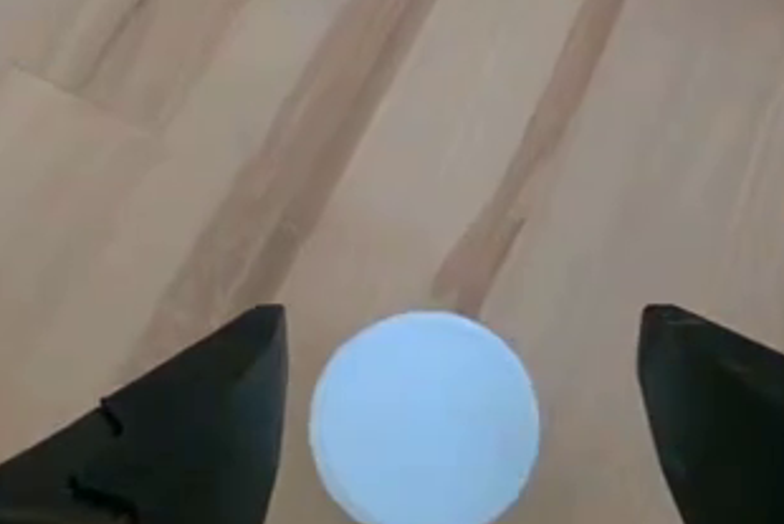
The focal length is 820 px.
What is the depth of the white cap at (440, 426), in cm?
12.9
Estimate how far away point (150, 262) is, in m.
0.206
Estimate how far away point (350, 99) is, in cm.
21.9
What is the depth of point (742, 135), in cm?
21.8
